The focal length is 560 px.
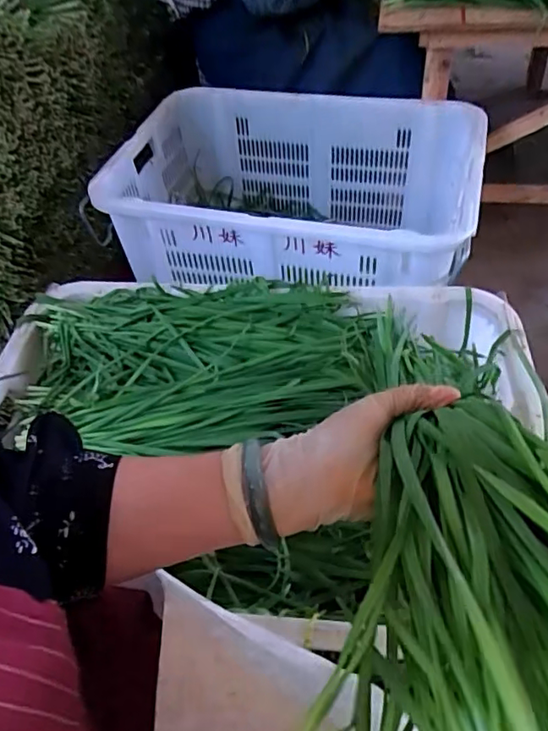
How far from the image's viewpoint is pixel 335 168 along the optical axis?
1.281 meters

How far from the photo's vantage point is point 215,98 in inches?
48.62

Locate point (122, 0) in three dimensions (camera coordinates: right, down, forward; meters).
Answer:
(-0.329, -0.790, 1.210)

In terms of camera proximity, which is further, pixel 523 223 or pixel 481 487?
pixel 523 223

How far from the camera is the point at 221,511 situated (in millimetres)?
327

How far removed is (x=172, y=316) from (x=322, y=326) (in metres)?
0.207

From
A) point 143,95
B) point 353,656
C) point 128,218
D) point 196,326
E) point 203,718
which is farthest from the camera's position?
point 143,95

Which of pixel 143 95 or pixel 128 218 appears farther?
pixel 143 95

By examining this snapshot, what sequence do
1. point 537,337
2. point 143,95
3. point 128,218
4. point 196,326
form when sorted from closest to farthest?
point 196,326
point 128,218
point 537,337
point 143,95

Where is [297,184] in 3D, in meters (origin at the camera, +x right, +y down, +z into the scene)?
(0.057, -0.440, 1.363)

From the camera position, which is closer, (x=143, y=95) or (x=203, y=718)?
(x=203, y=718)

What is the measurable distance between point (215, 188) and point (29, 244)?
0.545m

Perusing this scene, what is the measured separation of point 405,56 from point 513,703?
1259 mm

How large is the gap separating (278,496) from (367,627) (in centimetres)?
9.5

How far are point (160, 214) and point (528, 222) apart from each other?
89.8cm

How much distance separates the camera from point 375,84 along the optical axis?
128.0cm

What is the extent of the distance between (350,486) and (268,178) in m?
1.165

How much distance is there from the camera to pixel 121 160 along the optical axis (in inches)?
43.70

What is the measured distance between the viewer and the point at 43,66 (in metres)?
0.982

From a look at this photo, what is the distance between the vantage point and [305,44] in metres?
1.113

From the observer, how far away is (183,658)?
1.099 feet

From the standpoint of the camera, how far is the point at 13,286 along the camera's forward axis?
997mm

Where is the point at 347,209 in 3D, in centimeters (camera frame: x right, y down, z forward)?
(18.3, -38.9, 139.5)
